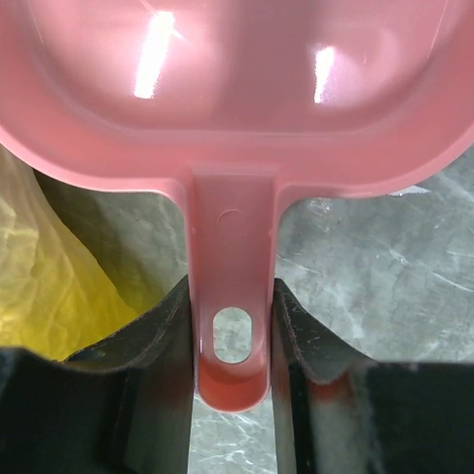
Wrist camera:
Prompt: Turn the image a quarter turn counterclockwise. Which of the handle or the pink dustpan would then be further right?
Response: the handle

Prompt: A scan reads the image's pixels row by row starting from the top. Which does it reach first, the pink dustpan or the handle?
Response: the pink dustpan

